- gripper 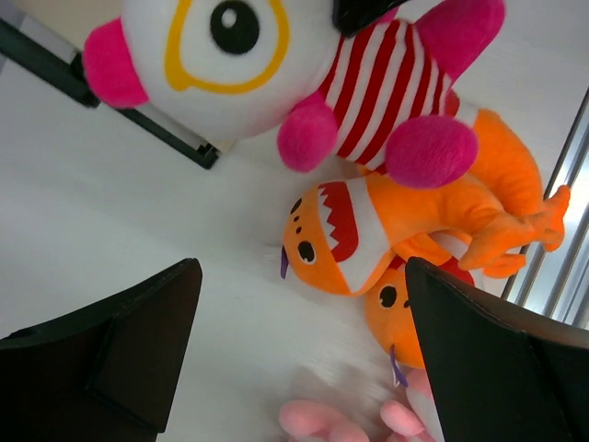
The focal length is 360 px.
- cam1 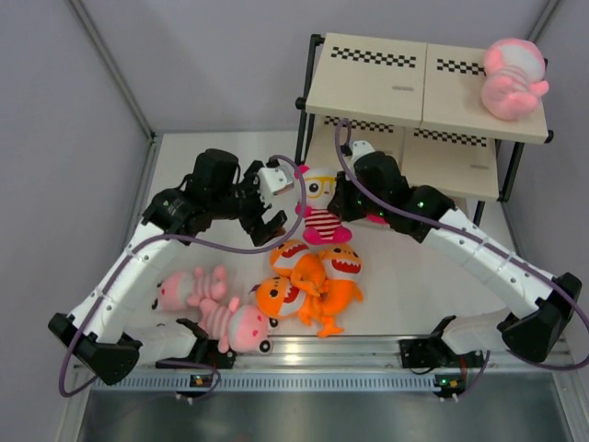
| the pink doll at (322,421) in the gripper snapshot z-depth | 14.3 inches |
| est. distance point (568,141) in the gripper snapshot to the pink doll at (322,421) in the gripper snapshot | 15.9 inches |
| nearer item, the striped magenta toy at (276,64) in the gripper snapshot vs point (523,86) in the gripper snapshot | the striped magenta toy at (276,64) in the gripper snapshot |
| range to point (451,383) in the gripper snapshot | 4.1 inches |
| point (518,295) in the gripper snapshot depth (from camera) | 15.4 inches |
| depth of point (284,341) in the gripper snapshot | 16.6 inches |
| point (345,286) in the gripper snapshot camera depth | 13.1 inches |
